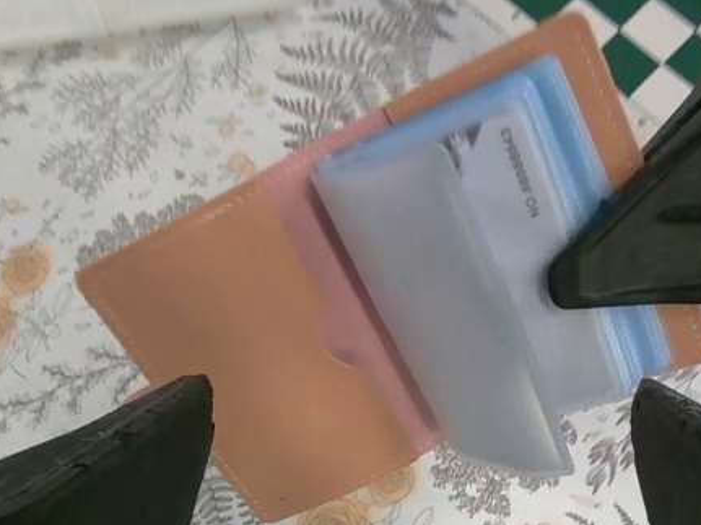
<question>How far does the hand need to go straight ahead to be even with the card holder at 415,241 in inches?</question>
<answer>2</answer>
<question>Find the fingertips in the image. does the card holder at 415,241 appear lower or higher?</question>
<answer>higher</answer>
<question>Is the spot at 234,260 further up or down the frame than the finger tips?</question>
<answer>up</answer>
